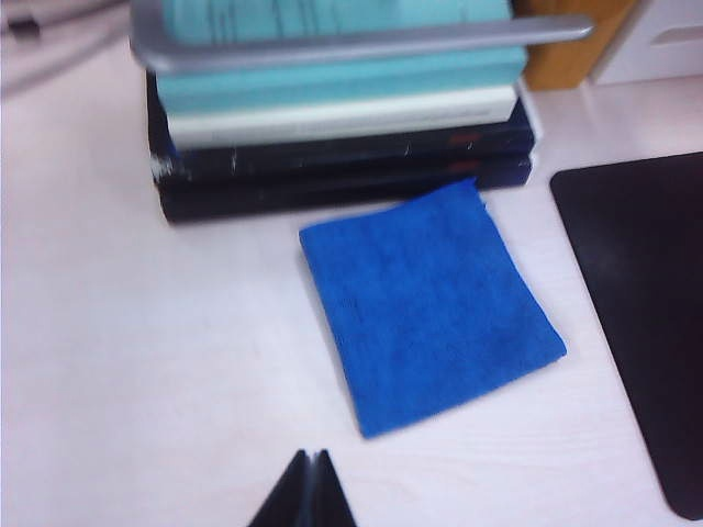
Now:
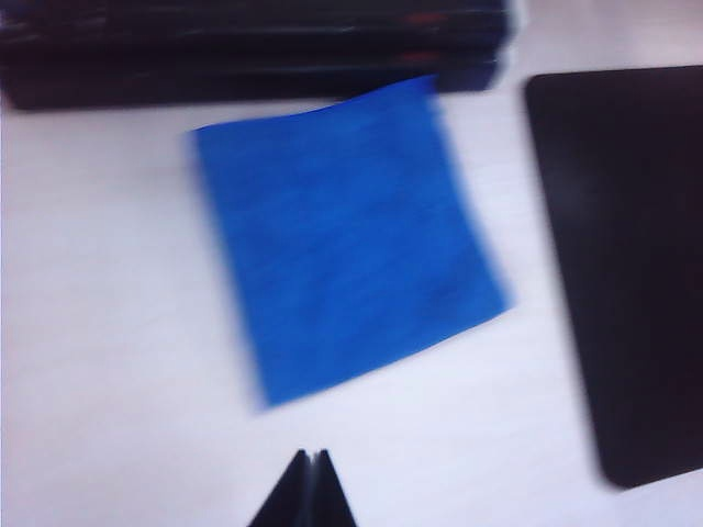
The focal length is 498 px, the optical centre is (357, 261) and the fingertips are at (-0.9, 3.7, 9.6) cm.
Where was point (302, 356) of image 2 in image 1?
[393, 394]
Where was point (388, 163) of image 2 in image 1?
[448, 243]
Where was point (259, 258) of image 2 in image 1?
[355, 319]
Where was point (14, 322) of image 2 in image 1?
[170, 372]
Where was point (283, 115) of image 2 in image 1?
[368, 214]
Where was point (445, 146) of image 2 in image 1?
[491, 229]
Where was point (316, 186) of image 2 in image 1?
[395, 263]
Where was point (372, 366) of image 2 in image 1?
[451, 403]
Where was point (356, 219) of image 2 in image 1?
[427, 287]
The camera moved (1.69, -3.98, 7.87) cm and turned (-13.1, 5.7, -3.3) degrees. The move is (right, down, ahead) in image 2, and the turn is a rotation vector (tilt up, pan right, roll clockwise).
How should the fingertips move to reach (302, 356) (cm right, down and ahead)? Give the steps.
In image 1: (393, 394)
Lens distortion: small
Without the rotation = (393, 394) rotated by (13.1, -5.7, 3.3) degrees = (339, 277)
Shift in y = 277 - 356 = -79 px
Pixels from centre = 277 - 261 = 16 px
Depth = (focal length * move down - pixels from centre * move ahead) / shift = (498 * (-3.98) - 16 * 7.87) / (-79) = (-1982.04 - 125.92) / (-79) = -2107.96 / (-79) = 26.7 cm
Right of the camera = (x - centre x) * depth / focal length = (302 - 357) * 26.7 / 498 = -2.9 cm
Down from the camera = (y - centre y) * depth / focal length = (356 - 261) * 26.7 / 498 = 5.1 cm
Offset = (right, down, depth) - fingertips = (-2.9, 5.1, 26.7) - (-0.9, 3.7, 9.6) = (-2.0, 1.4, 17.1) cm
Between the fingers? no
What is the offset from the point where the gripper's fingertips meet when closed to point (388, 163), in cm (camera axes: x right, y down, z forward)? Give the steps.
In image 1: (448, 243)
Lens distortion: small
Without the rotation = (448, 243) rotated by (13.1, -5.7, 3.3) degrees = (404, 131)
Shift in y = 131 - 163 = -32 px
Pixels from centre = 131 - 261 = -130 px
Depth = (focal length * move down - pixels from centre * move ahead) / shift = (498 * (-3.98) - (-130) * 7.87) / (-32) = (-1982.04 - (-1023.1)) / (-32) = -958.94 / (-32) = 30.0 cm
Right of the camera = (x - centre x) * depth / focal length = (388 - 357) * 30.0 / 498 = 1.9 cm
Down from the camera = (y - centre y) * depth / focal length = (163 - 261) * 30.0 / 498 = -5.9 cm
Offset = (right, down, depth) - fingertips = (1.9, -5.9, 30.0) - (-0.9, 3.7, 9.6) = (2.8, -9.6, 20.4) cm
Between the fingers? no
